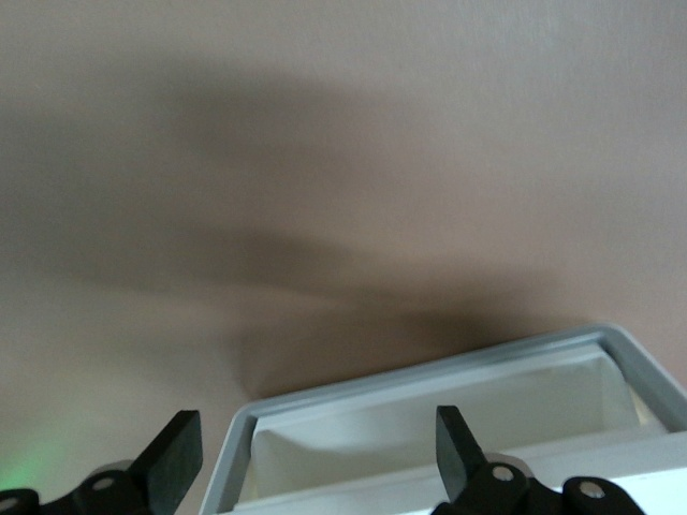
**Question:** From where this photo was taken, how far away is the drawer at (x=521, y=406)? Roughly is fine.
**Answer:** 11 inches

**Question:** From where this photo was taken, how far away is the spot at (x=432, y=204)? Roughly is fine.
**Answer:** 10 inches

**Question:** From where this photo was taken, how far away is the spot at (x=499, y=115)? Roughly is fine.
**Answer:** 9 inches

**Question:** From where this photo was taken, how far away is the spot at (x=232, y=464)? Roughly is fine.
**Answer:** 11 inches

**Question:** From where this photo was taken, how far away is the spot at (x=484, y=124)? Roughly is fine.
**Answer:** 9 inches

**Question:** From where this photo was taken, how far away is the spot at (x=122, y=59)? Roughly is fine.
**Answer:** 9 inches

